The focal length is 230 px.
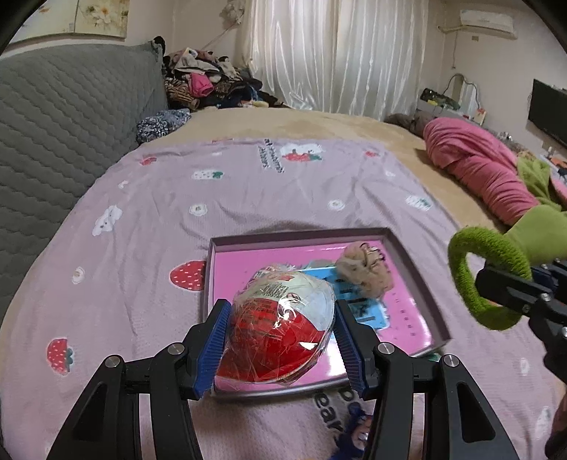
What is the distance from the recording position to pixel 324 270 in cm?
33.7

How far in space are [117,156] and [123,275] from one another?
0.70 metres

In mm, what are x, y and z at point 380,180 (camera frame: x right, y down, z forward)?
(261, -136, 569)

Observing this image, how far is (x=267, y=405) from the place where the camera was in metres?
0.19

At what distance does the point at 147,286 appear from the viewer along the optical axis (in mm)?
288

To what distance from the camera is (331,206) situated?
45.2 cm

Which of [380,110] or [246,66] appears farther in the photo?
[380,110]

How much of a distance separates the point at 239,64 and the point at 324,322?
100.38 inches

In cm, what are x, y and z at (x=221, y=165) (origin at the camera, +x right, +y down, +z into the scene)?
(-16.3, -17.3, 57.6)

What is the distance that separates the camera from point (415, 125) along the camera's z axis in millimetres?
1269

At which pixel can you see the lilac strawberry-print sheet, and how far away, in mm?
(220, 199), 451 mm

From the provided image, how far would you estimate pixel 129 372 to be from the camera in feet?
0.19

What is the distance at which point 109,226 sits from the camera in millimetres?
374

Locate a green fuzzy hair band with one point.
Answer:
(490, 241)

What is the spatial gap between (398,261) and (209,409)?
35.0 cm

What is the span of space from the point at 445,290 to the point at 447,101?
125.35 inches

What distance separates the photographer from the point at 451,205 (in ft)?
1.78

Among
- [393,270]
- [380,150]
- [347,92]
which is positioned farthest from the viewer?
[347,92]

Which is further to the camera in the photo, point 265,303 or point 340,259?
point 340,259
